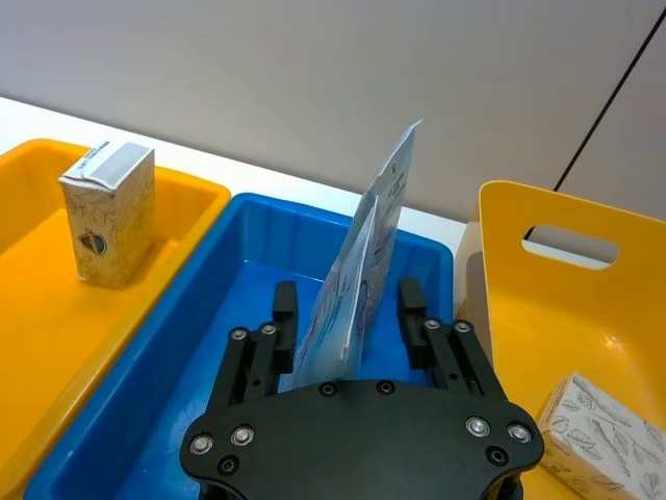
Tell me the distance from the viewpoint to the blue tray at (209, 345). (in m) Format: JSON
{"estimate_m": 0.286}
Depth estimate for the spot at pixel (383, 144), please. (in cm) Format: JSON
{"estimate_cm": 45.9}
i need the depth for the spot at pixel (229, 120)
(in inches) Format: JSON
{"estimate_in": 18.8}
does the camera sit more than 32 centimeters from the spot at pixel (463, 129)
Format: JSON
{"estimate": true}
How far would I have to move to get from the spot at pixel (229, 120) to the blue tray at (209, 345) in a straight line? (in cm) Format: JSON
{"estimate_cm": 29.1}
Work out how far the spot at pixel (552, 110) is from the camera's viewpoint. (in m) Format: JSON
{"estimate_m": 0.401}
